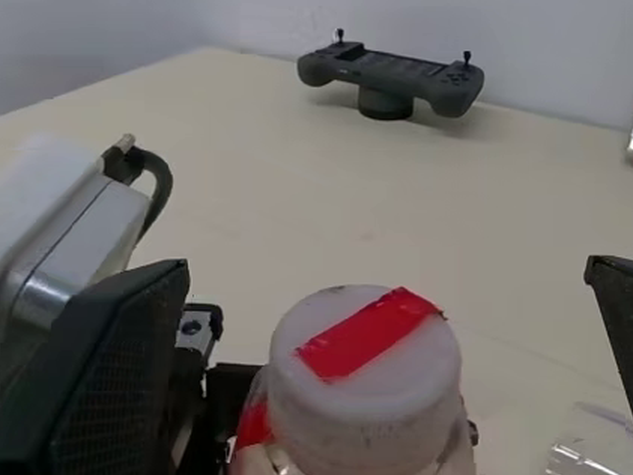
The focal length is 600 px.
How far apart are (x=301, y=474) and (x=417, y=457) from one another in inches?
0.84

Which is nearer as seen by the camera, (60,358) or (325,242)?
(60,358)

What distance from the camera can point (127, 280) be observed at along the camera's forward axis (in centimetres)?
8.6

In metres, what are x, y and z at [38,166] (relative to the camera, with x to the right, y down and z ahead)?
(-0.053, -0.014, 0.112)

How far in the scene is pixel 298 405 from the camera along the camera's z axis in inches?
3.93

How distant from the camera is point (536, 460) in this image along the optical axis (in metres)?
0.287

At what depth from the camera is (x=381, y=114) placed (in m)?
0.653

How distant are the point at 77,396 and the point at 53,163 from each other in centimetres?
6.4

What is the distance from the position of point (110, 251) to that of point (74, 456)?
5.2 centimetres

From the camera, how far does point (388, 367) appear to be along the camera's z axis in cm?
10.1

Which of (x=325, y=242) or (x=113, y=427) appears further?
(x=325, y=242)

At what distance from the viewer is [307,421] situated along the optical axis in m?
0.100

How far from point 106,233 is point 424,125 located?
56.9 cm

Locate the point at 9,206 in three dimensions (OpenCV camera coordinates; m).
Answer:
(-0.053, -0.005, 0.103)

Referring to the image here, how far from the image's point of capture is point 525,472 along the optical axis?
282 millimetres

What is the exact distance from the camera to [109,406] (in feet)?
0.230

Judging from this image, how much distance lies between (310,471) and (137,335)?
0.151 feet

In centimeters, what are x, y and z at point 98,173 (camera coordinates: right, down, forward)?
(-4.4, -1.3, 11.9)

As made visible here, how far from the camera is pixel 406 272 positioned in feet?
1.366

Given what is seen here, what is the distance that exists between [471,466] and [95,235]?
0.086 metres
